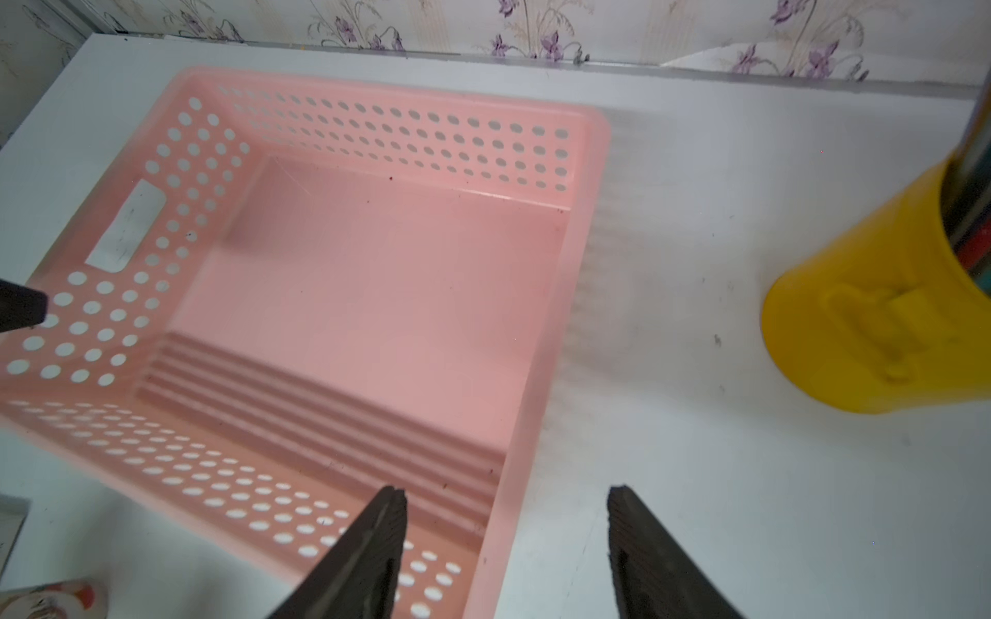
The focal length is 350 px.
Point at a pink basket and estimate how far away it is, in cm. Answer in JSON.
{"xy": [307, 274], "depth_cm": 29.4}
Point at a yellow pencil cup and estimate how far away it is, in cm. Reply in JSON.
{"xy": [875, 319], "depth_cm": 14.4}
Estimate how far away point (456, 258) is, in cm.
27.6
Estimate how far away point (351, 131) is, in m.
0.28
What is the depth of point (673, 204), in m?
0.26
